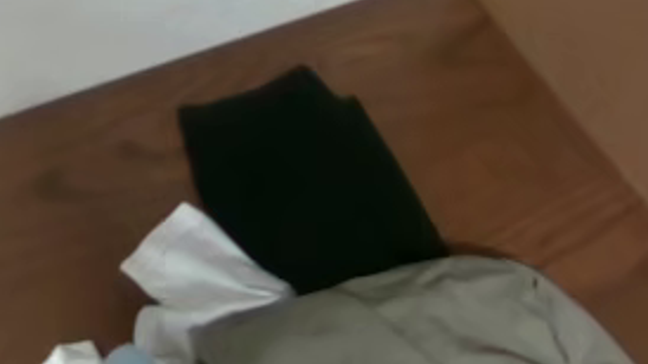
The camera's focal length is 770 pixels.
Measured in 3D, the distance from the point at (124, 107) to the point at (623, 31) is forty-two centimetres.
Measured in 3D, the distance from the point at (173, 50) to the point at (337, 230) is twenty-two centimetres.
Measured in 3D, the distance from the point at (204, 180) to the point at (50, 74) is sixteen centimetres.
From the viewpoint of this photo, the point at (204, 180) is sixty-four centimetres away.
